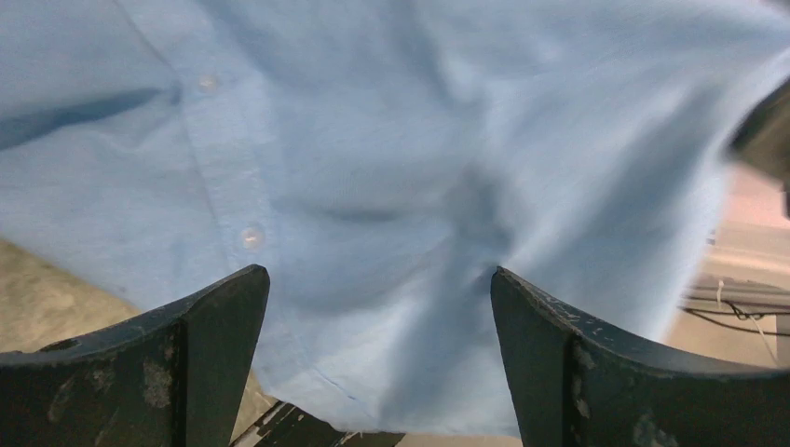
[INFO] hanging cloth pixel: (373, 140)
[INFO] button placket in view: Y
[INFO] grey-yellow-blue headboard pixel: Not in the image
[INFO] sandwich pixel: No sandwich in view
